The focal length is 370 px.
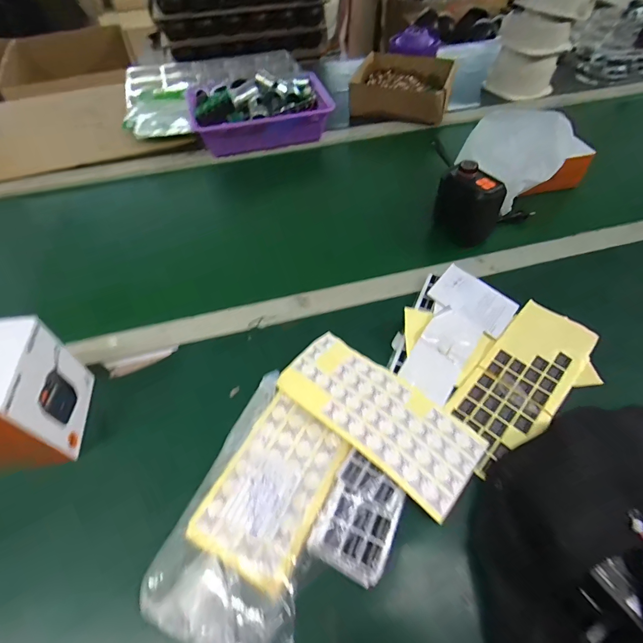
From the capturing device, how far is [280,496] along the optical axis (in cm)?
33.8

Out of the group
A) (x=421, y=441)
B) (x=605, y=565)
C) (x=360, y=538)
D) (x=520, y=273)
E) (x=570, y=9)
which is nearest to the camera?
(x=605, y=565)

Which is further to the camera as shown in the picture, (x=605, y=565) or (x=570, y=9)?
(x=570, y=9)

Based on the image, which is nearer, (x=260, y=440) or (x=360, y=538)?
(x=360, y=538)

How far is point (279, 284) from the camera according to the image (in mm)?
1173

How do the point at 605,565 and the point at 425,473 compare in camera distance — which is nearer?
the point at 605,565

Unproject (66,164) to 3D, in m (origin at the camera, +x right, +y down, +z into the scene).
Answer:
(-0.493, -0.303, 0.719)

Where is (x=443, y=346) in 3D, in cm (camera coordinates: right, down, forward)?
(14.0, 2.9, 42.6)

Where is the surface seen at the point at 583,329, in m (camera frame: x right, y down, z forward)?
(0.313, 0.009, 0.443)

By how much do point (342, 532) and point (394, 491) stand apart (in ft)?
0.190

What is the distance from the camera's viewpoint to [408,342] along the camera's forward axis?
0.435 metres

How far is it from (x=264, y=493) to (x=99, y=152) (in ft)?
2.413

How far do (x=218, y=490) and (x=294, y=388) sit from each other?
0.398ft

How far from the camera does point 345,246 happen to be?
0.996 metres

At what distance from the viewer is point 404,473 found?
13.36 inches

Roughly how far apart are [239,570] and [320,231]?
2.796ft

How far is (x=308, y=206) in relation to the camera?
39.89 inches

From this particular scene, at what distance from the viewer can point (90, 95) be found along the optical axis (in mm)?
922

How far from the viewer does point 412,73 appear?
0.881m

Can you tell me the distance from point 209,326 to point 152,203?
0.438 m

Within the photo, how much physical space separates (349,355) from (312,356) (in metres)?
0.044

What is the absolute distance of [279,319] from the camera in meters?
0.479

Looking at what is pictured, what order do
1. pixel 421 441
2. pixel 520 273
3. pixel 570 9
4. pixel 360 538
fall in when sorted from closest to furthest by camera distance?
pixel 360 538
pixel 421 441
pixel 520 273
pixel 570 9
